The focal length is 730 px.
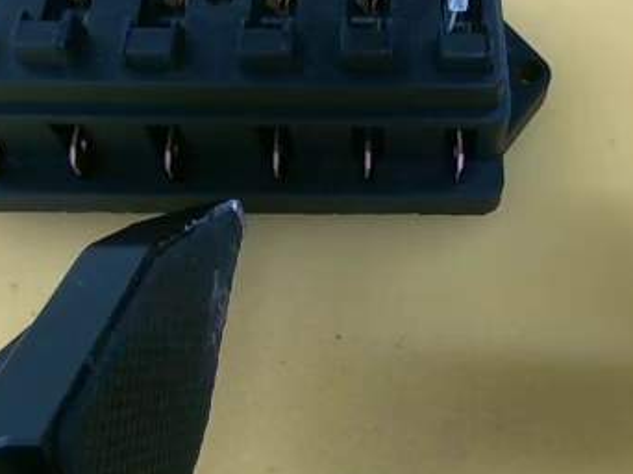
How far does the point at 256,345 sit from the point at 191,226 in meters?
0.034

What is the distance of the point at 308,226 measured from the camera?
0.126m

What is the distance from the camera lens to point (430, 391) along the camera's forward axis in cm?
11.2

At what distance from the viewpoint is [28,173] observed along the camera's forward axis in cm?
12.5

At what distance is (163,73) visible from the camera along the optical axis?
0.108 m

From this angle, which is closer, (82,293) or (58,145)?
(82,293)

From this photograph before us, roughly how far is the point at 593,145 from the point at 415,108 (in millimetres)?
39

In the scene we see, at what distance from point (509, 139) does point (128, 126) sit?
6.3 cm

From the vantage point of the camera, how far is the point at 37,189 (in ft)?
0.407

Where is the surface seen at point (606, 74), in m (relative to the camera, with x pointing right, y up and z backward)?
(0.055, 0.031, -0.131)

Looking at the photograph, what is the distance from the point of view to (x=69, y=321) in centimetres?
7.0

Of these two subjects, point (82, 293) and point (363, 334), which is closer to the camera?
point (82, 293)

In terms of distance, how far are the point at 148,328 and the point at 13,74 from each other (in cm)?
5.5

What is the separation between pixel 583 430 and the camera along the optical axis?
4.17 inches

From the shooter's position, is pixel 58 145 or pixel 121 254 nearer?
pixel 121 254

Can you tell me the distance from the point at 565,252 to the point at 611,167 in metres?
0.019

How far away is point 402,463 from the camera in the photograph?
10.9cm

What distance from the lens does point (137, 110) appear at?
4.42 inches

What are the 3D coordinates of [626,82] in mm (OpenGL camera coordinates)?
(59, 29, -130)

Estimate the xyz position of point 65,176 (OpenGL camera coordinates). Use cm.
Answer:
(-4.0, 1.0, -12.4)

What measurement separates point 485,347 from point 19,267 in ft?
0.253
